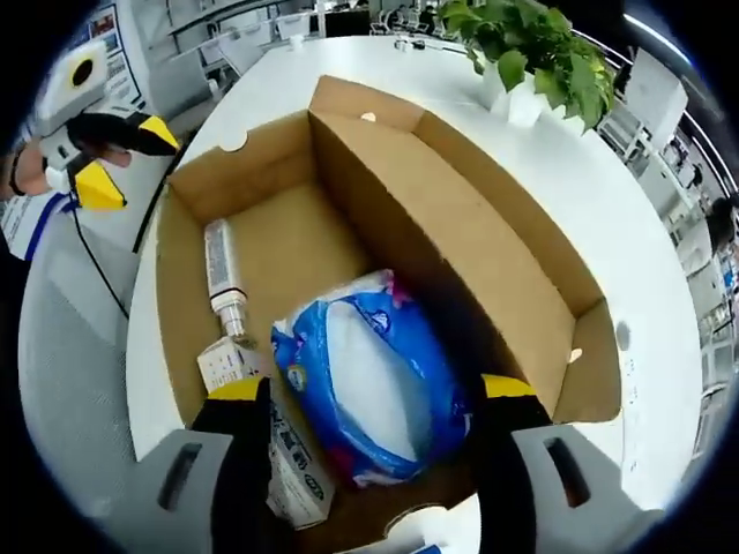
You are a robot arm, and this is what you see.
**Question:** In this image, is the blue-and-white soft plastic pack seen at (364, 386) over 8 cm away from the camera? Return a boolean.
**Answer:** True

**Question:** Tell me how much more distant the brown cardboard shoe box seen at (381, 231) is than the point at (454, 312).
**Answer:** 4.5 cm

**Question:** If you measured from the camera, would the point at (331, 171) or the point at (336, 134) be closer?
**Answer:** The point at (336, 134)

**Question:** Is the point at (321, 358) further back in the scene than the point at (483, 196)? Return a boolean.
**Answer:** False

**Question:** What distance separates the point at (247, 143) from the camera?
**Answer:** 17.8 cm

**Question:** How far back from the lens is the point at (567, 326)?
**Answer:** 14.7 cm

